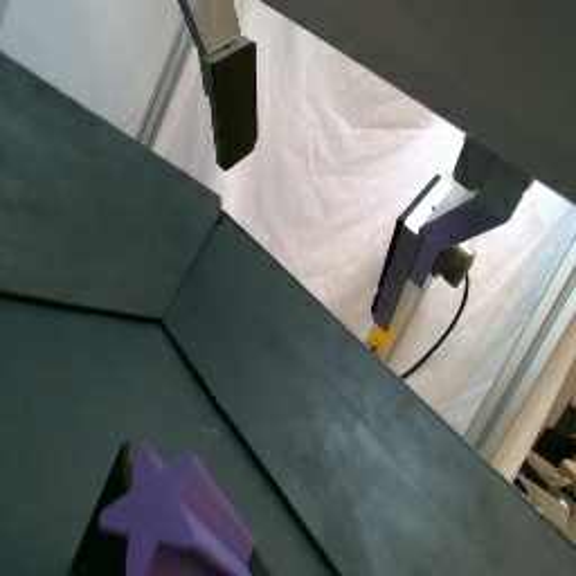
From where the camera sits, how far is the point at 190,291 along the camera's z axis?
573 mm

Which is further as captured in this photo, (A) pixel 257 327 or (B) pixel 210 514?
(A) pixel 257 327

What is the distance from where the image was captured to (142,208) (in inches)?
20.91

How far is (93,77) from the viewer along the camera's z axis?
34.89 inches

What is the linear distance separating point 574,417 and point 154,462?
4558 mm

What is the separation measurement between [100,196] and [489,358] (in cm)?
58.0

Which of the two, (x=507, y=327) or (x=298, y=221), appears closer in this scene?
(x=507, y=327)

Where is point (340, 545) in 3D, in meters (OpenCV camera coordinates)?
(0.063, 0.204, 0.372)

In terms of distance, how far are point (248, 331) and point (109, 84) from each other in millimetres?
724

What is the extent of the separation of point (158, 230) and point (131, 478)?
390 millimetres

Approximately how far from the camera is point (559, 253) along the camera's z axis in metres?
0.491

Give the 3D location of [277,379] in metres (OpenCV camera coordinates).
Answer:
(-0.004, 0.091, 0.482)

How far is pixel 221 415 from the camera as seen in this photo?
1.524 feet

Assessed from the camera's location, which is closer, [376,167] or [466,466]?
[466,466]

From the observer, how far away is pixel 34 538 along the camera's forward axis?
22.5 cm

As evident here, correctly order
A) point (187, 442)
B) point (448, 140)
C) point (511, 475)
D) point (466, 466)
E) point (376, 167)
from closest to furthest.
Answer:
point (187, 442), point (466, 466), point (511, 475), point (448, 140), point (376, 167)

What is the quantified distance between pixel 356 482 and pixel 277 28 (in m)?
0.836

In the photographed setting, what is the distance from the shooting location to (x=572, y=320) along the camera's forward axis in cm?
44.4

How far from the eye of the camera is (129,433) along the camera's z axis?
0.341 metres

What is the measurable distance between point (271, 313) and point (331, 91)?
1.484 ft

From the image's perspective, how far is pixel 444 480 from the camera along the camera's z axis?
0.409m

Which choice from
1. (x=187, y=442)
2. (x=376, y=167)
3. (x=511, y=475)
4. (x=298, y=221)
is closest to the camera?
(x=187, y=442)

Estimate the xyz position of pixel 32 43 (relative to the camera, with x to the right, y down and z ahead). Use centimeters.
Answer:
(-55.5, -41.4, 78.0)
